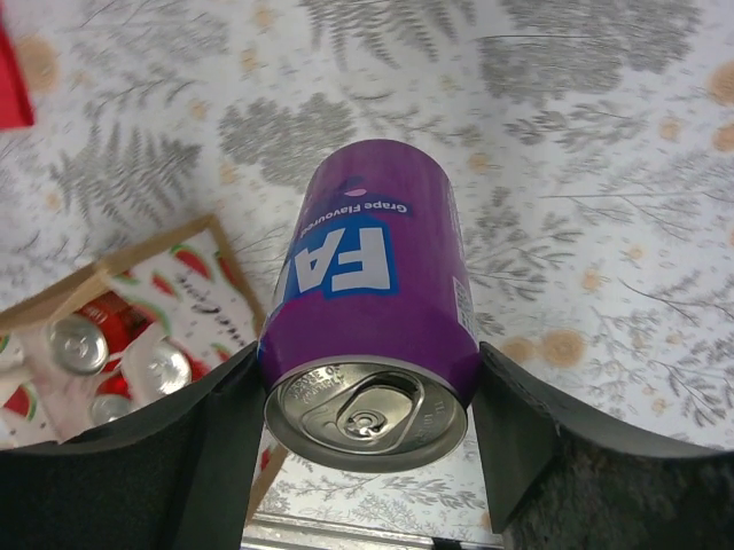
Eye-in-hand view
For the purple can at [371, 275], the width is 5.8 cm.
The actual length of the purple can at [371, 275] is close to 11.7 cm.
